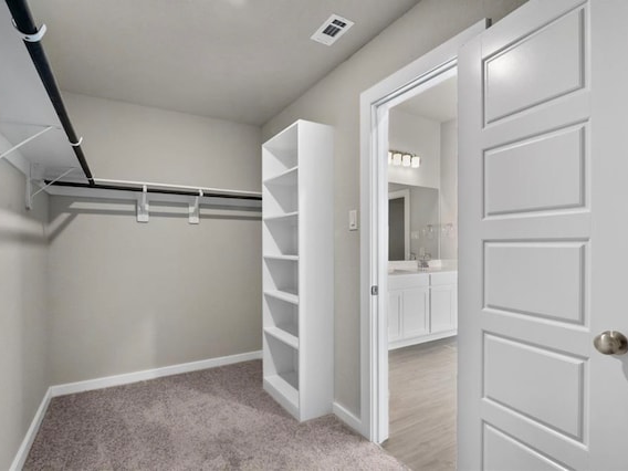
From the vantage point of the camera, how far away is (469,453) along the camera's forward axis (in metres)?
1.47

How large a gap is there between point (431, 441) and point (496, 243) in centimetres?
142

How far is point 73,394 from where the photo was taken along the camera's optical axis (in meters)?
2.77

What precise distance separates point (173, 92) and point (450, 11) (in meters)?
2.10

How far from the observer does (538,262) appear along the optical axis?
1.22 metres

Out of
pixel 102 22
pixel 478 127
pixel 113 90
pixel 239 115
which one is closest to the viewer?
pixel 478 127

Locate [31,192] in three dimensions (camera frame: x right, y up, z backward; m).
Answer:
(-1.71, 0.26, -2.14)

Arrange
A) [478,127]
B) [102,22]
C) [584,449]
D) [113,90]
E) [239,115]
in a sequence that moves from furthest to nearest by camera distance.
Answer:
[239,115] → [113,90] → [102,22] → [478,127] → [584,449]

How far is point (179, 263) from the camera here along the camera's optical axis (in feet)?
10.6

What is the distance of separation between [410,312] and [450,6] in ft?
9.11

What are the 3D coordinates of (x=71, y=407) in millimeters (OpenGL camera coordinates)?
(-1740, -1233, -2541)

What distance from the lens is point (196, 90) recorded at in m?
2.79

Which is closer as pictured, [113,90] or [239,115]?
[113,90]

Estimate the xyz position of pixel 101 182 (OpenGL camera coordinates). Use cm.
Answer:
(-164, 40, -273)

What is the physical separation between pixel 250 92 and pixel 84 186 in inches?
56.3

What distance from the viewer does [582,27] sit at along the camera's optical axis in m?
1.11

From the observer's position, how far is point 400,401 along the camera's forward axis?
2.68m

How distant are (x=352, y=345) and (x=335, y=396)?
0.42 metres

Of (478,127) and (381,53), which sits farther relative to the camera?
(381,53)

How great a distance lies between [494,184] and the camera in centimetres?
137

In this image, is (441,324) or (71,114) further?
(441,324)

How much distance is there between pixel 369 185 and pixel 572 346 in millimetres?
1295

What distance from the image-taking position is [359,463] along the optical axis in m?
1.91
